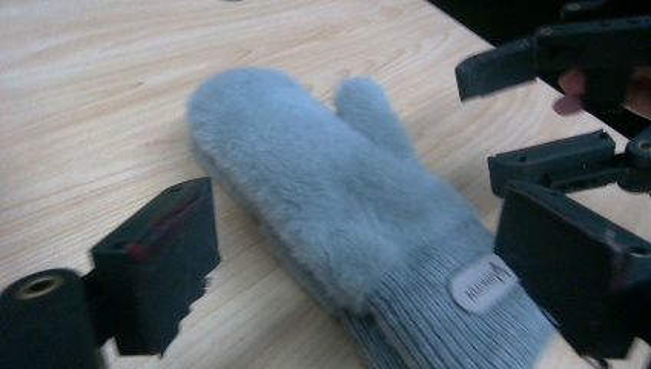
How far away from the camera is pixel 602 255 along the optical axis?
61 mm

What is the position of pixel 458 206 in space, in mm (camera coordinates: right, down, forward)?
(68, 11, 170)

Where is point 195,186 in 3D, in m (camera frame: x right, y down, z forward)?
(-0.034, 0.001, 0.087)

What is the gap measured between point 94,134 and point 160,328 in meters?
0.195

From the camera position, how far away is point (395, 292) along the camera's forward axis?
13.8 cm

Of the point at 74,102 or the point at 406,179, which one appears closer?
the point at 406,179

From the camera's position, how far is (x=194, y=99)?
0.581 ft

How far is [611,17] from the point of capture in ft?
0.531

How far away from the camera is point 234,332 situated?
166 millimetres

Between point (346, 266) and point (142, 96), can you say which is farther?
point (142, 96)

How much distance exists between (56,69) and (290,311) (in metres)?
0.240

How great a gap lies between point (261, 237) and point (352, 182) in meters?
0.072

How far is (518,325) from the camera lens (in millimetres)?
134

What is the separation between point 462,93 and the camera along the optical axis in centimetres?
19.5

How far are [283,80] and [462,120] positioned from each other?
19.9cm

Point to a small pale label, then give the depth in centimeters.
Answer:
(479, 283), 14.3 centimeters

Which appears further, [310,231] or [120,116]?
[120,116]

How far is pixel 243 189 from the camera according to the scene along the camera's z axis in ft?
0.521
